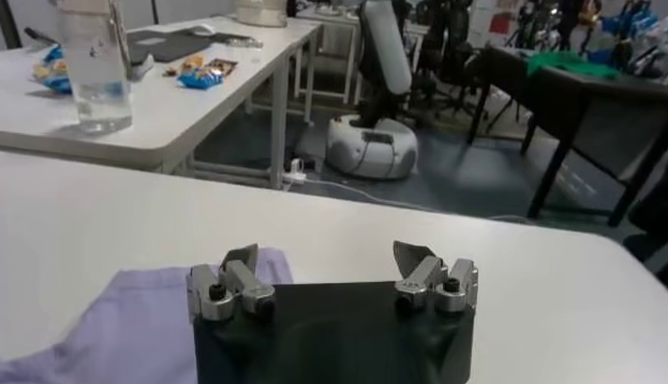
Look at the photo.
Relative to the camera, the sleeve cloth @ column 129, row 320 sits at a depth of 25.3 centimeters.
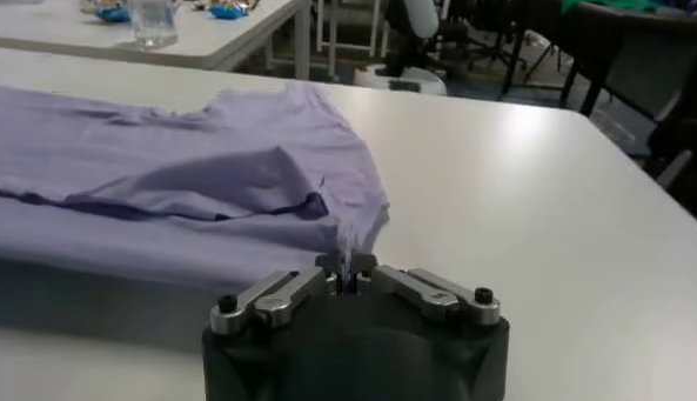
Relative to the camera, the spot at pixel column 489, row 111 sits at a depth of 53.6 centimeters.
